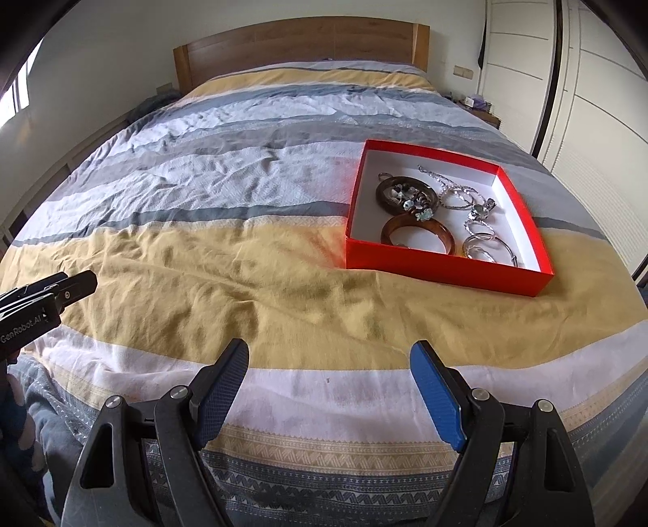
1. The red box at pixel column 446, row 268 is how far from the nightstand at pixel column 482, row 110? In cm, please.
188.9
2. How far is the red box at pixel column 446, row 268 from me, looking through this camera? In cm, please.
18.6
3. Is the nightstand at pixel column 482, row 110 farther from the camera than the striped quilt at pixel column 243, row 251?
yes
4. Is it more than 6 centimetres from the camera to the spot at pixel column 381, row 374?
yes
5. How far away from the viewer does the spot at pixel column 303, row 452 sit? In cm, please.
11.3
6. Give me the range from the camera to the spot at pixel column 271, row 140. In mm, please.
408
